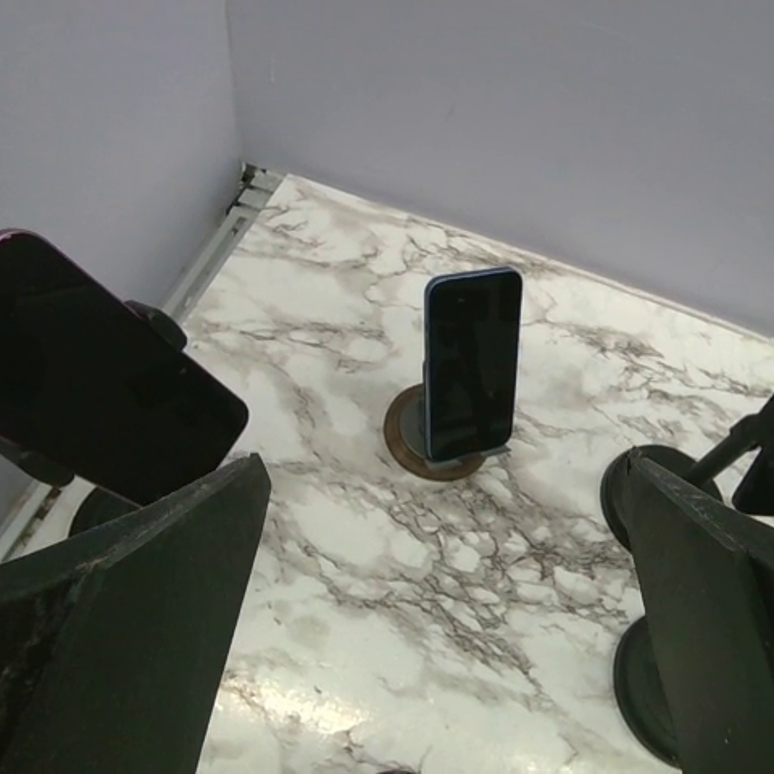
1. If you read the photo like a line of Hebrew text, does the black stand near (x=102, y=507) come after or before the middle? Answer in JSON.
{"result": "after"}
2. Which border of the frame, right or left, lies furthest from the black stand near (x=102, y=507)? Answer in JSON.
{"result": "right"}
